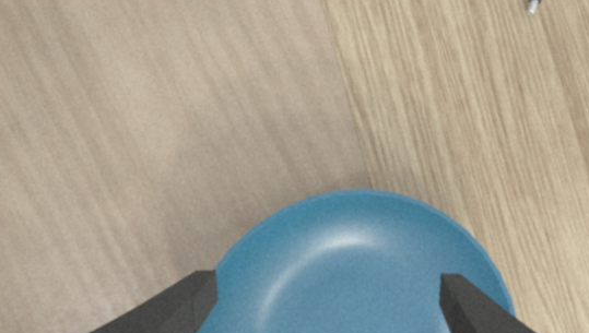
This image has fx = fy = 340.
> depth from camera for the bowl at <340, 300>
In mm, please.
approx. 217 mm
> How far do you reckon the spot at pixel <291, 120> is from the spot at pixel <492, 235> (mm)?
approx. 163 mm
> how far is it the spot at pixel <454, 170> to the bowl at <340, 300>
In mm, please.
approx. 118 mm
